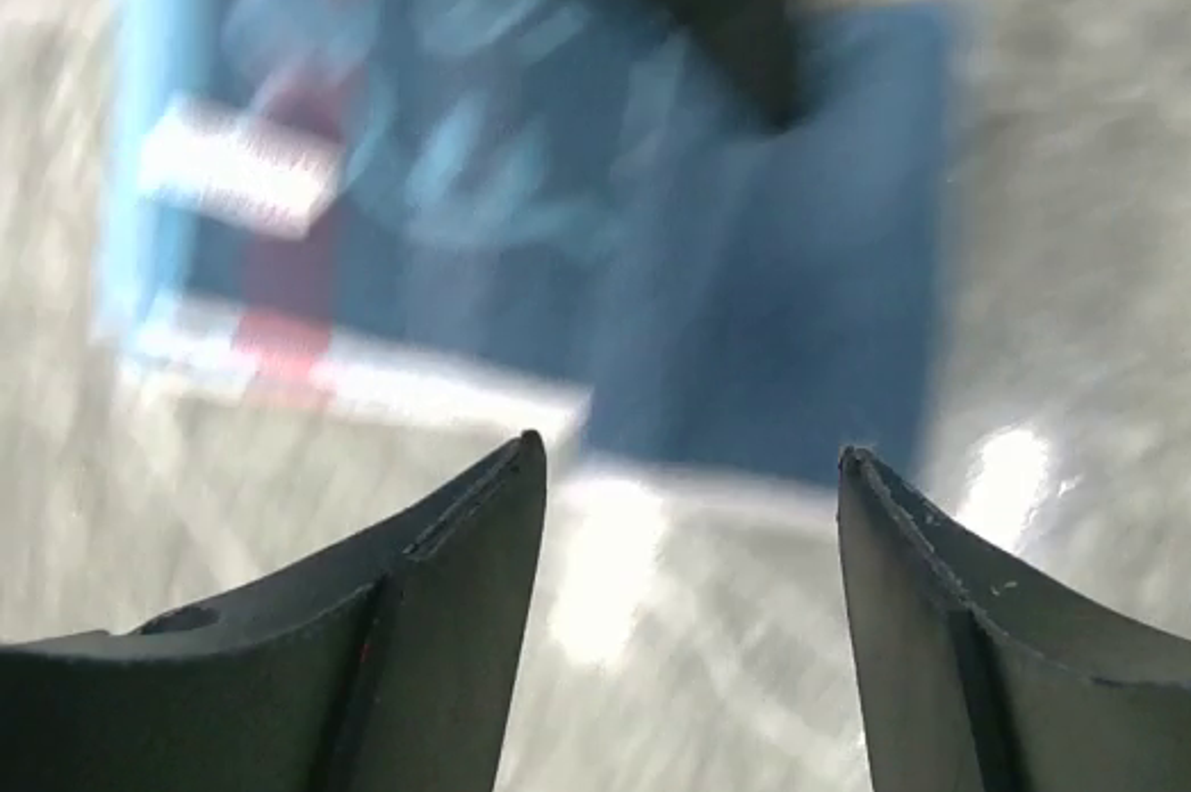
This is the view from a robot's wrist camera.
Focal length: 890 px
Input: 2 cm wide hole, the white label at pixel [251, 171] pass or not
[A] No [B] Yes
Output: A
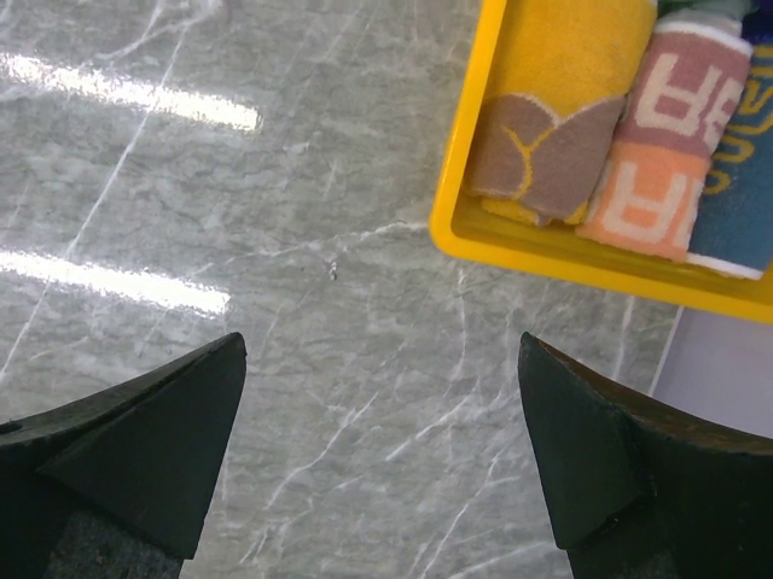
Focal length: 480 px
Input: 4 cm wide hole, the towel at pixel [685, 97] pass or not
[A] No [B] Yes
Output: A
